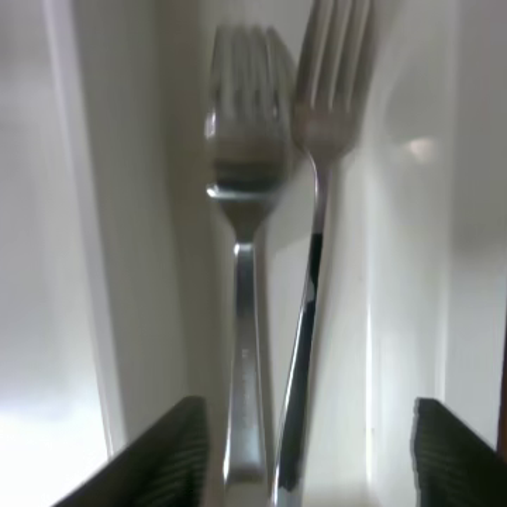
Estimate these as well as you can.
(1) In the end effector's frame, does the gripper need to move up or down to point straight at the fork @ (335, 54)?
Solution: It's up.
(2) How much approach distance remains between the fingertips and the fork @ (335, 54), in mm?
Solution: 109 millimetres from the fingertips.
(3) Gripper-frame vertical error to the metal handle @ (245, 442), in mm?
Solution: Move the gripper 82 millimetres down.
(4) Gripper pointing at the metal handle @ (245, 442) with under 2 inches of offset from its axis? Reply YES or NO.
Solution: NO
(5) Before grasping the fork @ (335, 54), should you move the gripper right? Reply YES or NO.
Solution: YES
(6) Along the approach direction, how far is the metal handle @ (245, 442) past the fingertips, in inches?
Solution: About 2.7 inches along the axis.
